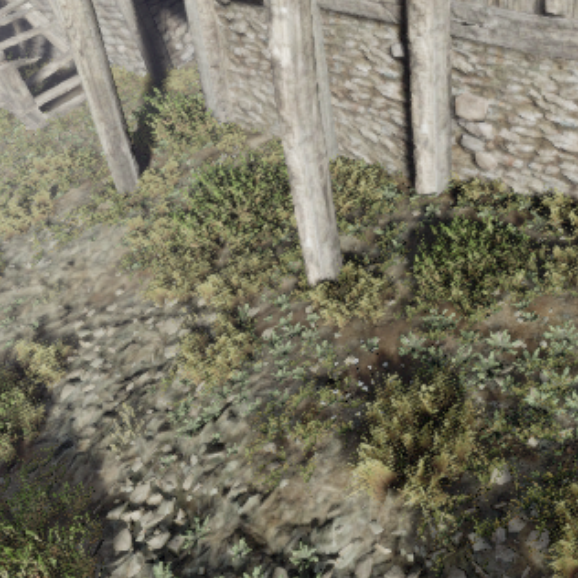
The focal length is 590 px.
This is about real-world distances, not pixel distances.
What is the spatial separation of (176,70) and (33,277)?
551 cm

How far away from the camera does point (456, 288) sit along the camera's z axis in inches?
235

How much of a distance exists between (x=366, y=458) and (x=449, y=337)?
1.50 metres

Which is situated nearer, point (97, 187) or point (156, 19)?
point (97, 187)

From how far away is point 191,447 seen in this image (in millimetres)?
6105

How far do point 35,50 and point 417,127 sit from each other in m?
12.6

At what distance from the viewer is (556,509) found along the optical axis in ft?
13.3

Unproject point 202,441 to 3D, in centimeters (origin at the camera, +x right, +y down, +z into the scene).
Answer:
(-76, 136, 609)

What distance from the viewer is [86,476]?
256 inches

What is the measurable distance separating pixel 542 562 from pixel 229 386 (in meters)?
3.40

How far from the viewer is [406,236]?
23.3 ft

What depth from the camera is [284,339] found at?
21.9ft

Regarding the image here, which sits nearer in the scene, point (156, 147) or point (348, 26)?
point (348, 26)

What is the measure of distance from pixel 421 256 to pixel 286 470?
259 centimetres

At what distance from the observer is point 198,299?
308 inches

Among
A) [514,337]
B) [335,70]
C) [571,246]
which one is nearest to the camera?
[514,337]

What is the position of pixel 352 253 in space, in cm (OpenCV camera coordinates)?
(81, -48, 732)

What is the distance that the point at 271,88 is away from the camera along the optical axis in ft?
30.5

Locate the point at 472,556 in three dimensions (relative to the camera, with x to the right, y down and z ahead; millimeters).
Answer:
(1264, 1745, 4209)

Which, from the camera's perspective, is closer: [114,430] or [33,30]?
[114,430]

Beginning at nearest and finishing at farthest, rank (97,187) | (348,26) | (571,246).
(571,246) → (348,26) → (97,187)

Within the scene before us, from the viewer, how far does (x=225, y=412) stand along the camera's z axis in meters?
6.25

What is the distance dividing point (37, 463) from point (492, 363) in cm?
469
